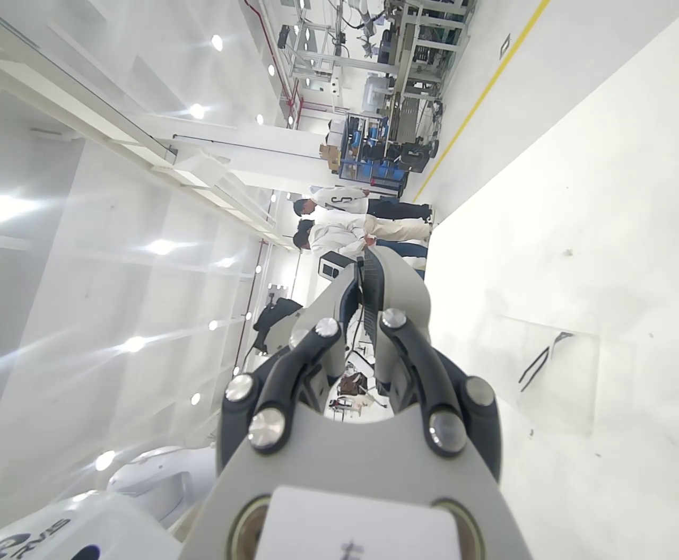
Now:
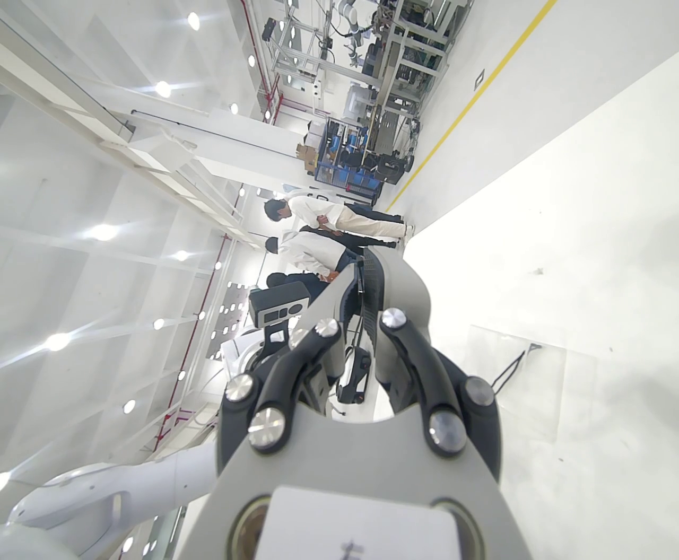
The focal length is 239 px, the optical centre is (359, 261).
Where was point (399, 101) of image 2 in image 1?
[418, 84]
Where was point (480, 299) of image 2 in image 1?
[506, 287]
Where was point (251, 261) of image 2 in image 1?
[287, 263]
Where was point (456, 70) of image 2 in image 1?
[478, 40]
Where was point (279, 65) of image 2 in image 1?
[296, 70]
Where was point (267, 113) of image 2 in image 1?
[290, 119]
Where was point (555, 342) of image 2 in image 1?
[588, 329]
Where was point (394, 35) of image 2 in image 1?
[408, 16]
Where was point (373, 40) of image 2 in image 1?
[387, 26]
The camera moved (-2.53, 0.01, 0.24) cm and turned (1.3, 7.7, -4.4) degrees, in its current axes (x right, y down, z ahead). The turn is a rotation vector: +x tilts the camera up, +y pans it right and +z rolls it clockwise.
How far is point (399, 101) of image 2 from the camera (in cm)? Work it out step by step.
In image 1: (418, 84)
Lens distortion: small
Without the rotation = (418, 84) rotated by (-1.3, -7.7, 4.4) degrees = (397, 100)
Parallax in x = 397 - 399 = -2 px, too small to triangulate
Depth ≈ 381.2 cm
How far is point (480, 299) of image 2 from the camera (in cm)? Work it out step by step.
In image 1: (506, 287)
Lens distortion: small
Without the rotation = (506, 287) rotated by (-1.3, -7.7, 4.4) degrees = (463, 300)
Parallax in x = 463 - 480 = -17 px
Pixels from centre = 463 - 359 = 104 px
Depth = (focal length × move right - pixels from centre × move ahead) / parallax = (239 × (-2.53) - 104 × 0.24) / (-17) = (-604.67 - 24.96) / (-17) = -629.63 / (-17) = 37.0 cm
